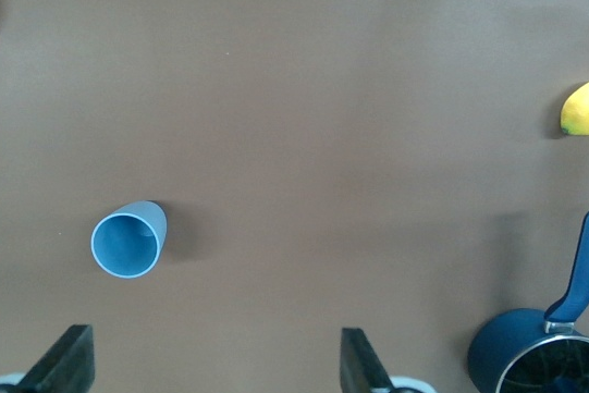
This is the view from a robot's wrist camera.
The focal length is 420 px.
For the cup at 129,237, what's the left/right correction for the gripper?
=> To line the gripper up with the cup at 129,237, it needs to move 143 mm to the left.
What is the projected distance from the fingertips to the cup at 129,237 along the approach direction?
=> In the gripper's forward direction, the gap from the tips to the cup at 129,237 measures 386 mm.
